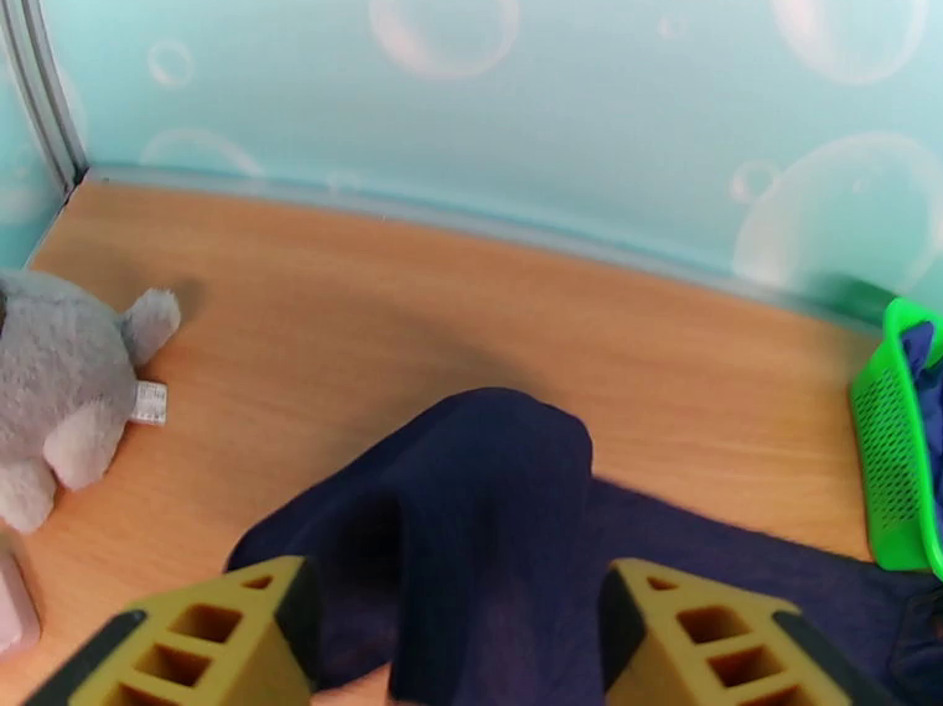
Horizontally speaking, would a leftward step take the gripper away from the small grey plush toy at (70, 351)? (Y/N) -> N
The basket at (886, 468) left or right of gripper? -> right
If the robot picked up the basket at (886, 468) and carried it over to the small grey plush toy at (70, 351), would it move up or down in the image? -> up
